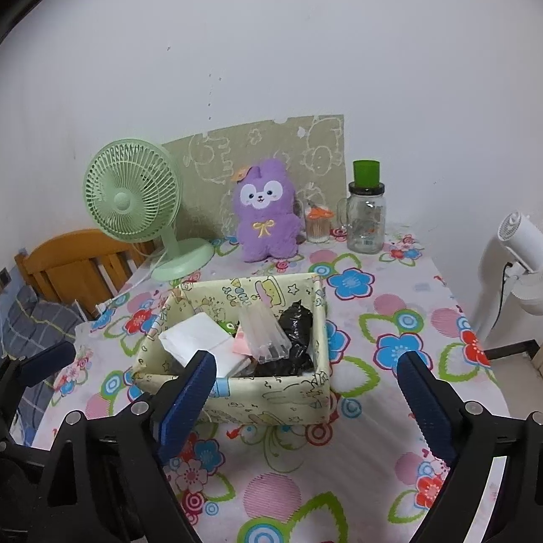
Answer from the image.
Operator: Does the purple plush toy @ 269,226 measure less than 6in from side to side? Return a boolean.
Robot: True
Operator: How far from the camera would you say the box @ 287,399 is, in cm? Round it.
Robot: 21cm
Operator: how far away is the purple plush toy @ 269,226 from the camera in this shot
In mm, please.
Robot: 503mm
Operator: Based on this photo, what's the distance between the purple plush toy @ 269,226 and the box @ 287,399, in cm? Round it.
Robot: 37cm
